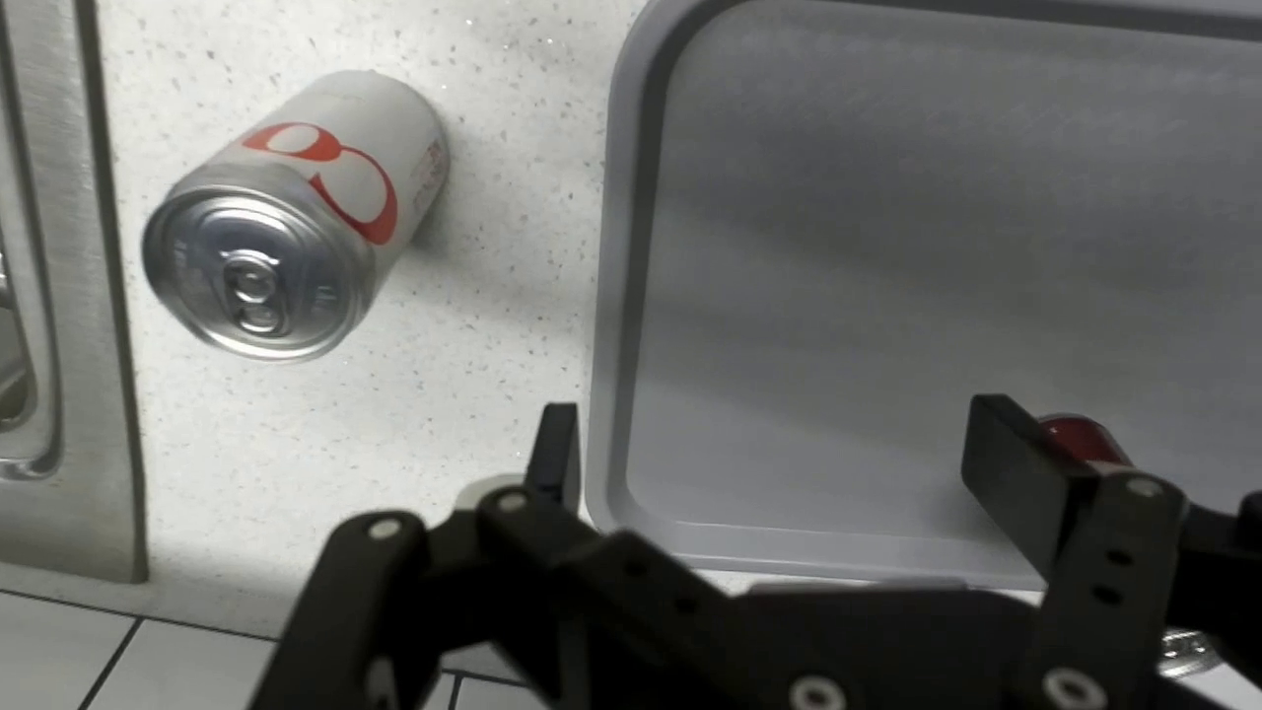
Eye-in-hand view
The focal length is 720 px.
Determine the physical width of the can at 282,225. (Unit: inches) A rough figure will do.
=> ~2 inches
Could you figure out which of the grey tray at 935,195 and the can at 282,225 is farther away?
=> the grey tray
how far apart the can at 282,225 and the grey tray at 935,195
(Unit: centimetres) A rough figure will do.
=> ~23 centimetres
